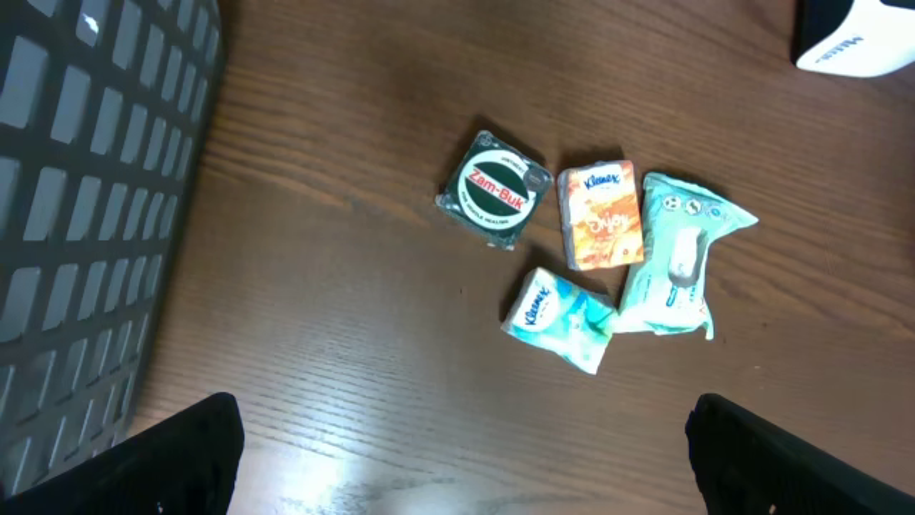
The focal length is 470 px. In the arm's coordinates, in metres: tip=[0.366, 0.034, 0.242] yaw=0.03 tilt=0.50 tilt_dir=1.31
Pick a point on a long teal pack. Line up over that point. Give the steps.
Long teal pack: pixel (691, 216)
Where the gripper would land: (406, 309)
Gap right in the picture ≈ 0.202 m
Gap up in the picture ≈ 0.069 m
Picture right, in the arm's axes = (cos(yaw), sin(yaw)) = (cos(0.03), sin(0.03)) = (1.000, 0.030)
Picture up, in the arm's axes = (-sin(yaw), cos(yaw)) = (-0.030, 1.000)
Move = gap right * picture right + gap up * picture up = 0.202 * (1.000, 0.030) + 0.069 * (-0.030, 1.000) = (0.200, 0.075) m
Goal = tip + move = (0.366, 0.034) + (0.200, 0.075) = (0.566, 0.109) m
Distance to move = sqrt(0.200^2 + 0.075^2) = 0.214 m
Lined up before moving (within 0.02 m)? 0.214 >= 0.02, so no
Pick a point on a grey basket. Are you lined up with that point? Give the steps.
Grey basket: pixel (112, 62)
Where the gripper would land: (406, 309)
Gap right in the picture ≈ -0.122 m
Gap up in the picture ≈ 0.112 m
Picture right, in the arm's axes = (cos(yaw), sin(yaw)) = (cos(0.03), sin(0.03)) = (1.000, 0.030)
Picture up, in the arm's axes = (-sin(yaw), cos(yaw)) = (-0.030, 1.000)
Move = gap right * picture right + gap up * picture up = -0.122 * (1.000, 0.030) + 0.112 * (-0.030, 1.000) = (-0.125, 0.108) m
Goal = tip + move = (0.366, 0.034) + (-0.125, 0.108) = (0.241, 0.142) m
Distance to move = sqrt((-0.125)^2 + 0.108^2) = 0.165 m
Lined up (within 0.02 m)? 0.165 >= 0.02, so no
